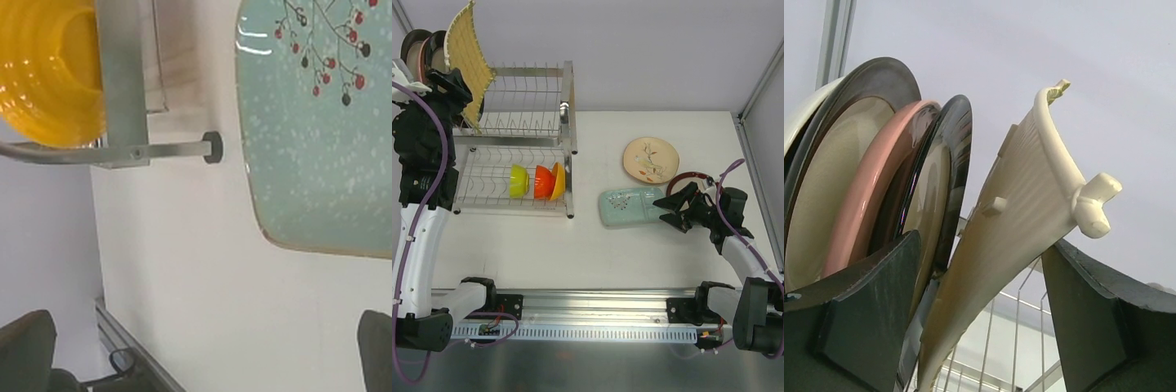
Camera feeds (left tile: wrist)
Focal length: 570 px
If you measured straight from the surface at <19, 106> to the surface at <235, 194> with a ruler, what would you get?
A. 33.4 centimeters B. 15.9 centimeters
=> B
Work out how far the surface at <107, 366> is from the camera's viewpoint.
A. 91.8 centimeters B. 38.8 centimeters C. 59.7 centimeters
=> A
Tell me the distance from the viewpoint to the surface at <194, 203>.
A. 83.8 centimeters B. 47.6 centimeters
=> B
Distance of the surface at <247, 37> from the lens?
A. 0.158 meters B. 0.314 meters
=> B
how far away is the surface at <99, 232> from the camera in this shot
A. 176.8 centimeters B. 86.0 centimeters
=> B
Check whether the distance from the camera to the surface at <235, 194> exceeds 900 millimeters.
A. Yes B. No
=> B
